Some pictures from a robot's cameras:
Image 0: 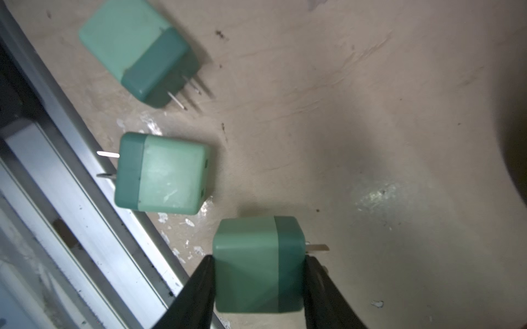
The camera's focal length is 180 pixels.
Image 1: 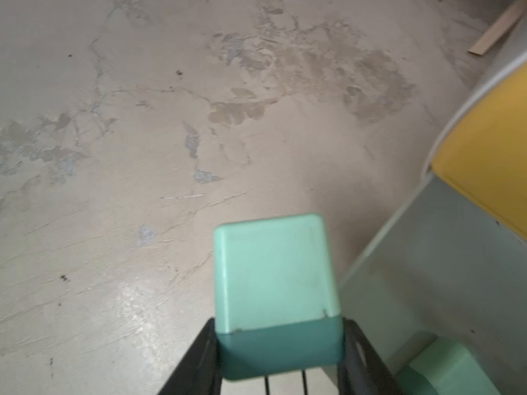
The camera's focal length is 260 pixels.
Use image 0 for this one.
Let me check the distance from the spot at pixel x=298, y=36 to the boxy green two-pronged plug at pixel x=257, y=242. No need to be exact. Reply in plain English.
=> I'd say 5 inches.
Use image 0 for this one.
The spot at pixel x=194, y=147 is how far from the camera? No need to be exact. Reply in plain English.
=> Looks like 4 inches.
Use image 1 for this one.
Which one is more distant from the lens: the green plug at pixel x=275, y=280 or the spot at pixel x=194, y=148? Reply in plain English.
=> That's the spot at pixel x=194, y=148.
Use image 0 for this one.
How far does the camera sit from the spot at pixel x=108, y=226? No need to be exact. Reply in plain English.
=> Close to 5 inches.
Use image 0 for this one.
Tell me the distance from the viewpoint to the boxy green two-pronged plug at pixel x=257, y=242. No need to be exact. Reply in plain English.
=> Depth: 3 inches.
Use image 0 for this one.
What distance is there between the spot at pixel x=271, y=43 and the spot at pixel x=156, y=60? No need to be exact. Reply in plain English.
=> About 3 inches, straight-line.
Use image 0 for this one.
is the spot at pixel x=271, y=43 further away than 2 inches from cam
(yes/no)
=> yes
